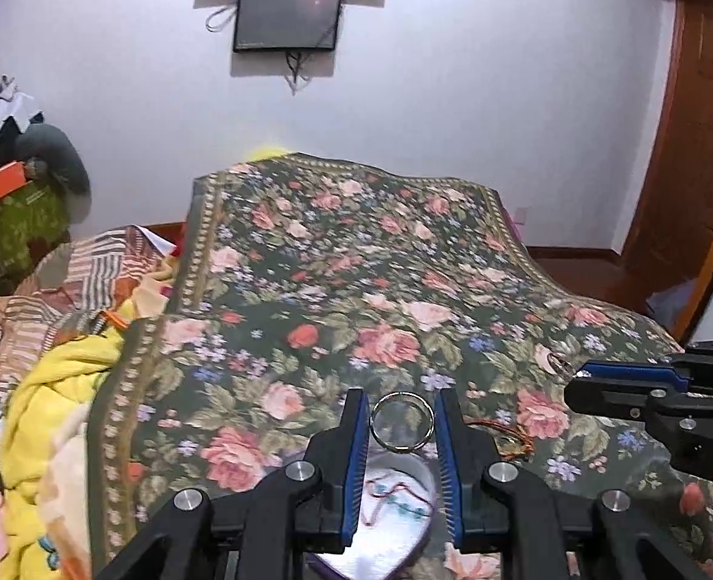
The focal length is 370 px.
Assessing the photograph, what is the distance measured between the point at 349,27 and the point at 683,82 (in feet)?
5.926

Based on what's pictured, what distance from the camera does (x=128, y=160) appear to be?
1.324 meters

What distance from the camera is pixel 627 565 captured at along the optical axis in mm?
38

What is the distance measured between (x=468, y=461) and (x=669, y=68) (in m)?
2.493

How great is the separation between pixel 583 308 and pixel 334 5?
4.472ft

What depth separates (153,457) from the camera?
9.25 inches

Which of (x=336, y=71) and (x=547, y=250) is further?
(x=547, y=250)

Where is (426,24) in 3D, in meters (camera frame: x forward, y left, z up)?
(1.252, -0.250, 1.115)

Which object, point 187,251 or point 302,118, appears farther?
point 302,118

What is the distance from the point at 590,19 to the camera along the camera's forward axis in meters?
1.243

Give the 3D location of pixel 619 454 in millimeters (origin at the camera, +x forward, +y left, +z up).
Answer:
(224, -209, -133)

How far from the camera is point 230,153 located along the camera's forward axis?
1.428m

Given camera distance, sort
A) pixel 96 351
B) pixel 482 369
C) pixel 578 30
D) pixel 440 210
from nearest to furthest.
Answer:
pixel 482 369 < pixel 96 351 < pixel 440 210 < pixel 578 30

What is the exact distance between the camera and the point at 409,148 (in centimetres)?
155.6

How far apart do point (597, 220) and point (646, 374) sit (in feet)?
7.518

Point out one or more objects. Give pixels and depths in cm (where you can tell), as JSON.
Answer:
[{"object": "wooden door", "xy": [706, 117]}, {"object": "plain silver ring", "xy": [401, 421]}, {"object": "dark floral cloth", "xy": [342, 293], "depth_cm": 42.5}, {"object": "orange-brown cord", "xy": [515, 441]}, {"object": "beaded chain", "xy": [394, 500]}, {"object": "open heart-shaped box", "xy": [397, 529], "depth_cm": 19.0}]

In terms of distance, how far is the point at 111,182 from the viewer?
134.6 centimetres

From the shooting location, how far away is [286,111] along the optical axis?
1.382 metres
